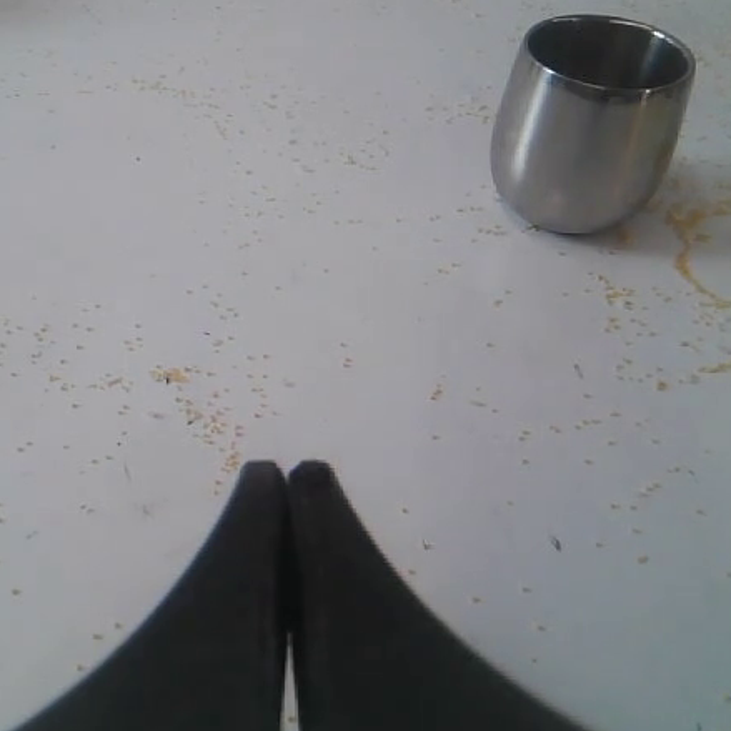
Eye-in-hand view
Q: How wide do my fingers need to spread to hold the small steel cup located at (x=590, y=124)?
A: 7.2 centimeters
